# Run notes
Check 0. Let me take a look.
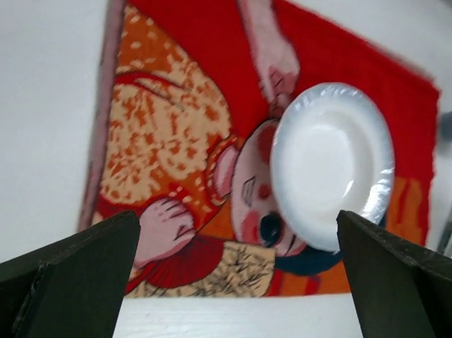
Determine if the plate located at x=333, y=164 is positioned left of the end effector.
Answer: No
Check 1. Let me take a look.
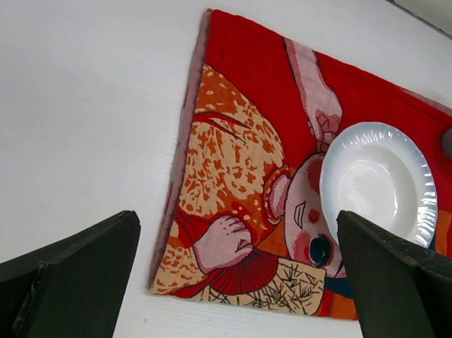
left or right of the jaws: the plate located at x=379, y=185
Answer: Right
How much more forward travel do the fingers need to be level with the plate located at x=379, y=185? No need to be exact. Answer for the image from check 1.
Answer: 9 in
